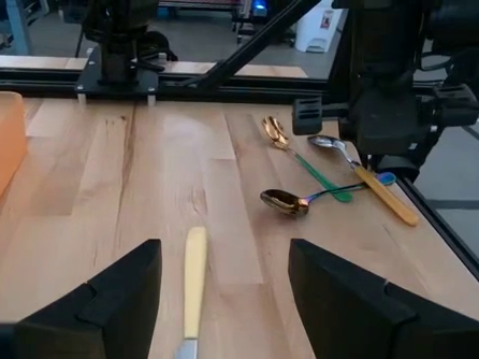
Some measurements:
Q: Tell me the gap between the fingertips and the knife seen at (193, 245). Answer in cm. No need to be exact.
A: 20 cm
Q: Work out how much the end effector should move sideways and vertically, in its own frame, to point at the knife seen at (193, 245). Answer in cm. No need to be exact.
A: 1 cm to the left; 9 cm down
